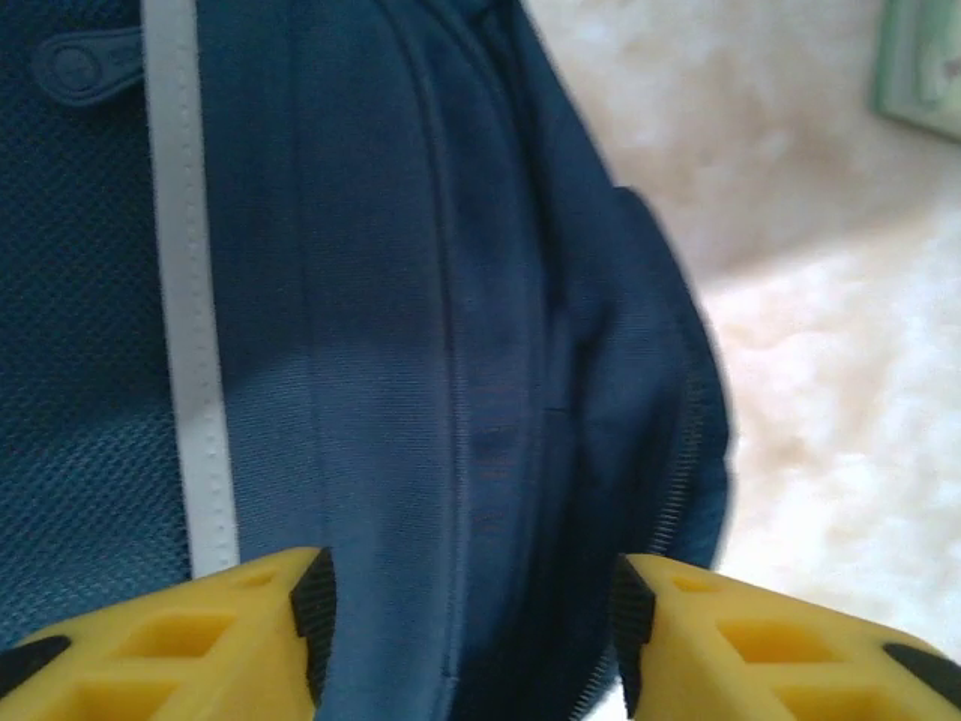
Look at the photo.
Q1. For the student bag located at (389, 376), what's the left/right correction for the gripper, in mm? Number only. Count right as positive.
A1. -22

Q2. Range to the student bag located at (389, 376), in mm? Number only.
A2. 155

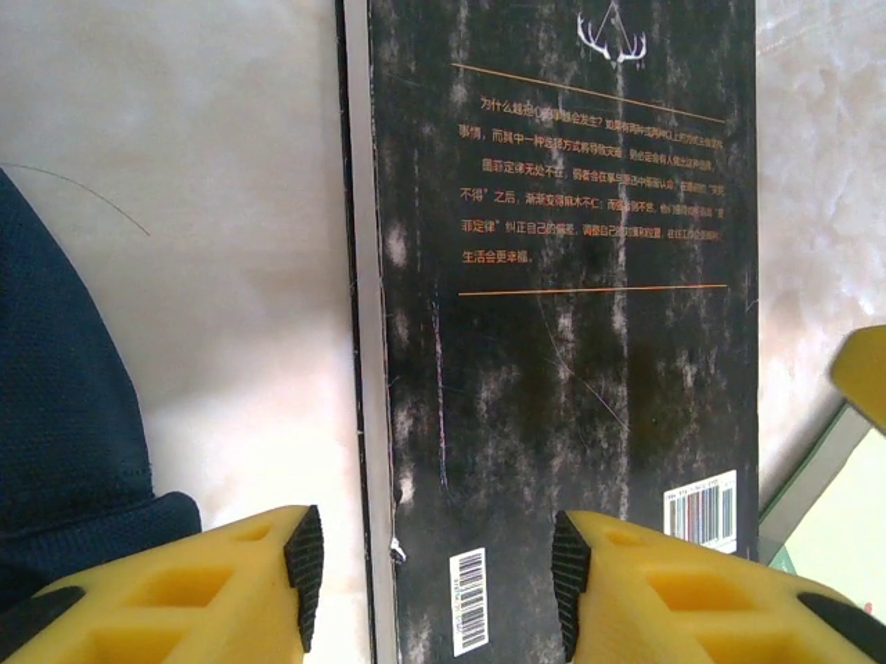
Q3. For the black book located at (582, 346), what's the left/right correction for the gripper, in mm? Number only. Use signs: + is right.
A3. 39

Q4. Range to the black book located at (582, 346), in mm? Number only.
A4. 148

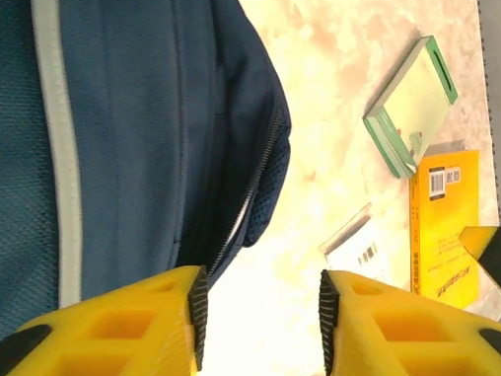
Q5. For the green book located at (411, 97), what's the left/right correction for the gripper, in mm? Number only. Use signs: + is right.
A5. 163

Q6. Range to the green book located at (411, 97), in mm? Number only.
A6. 430

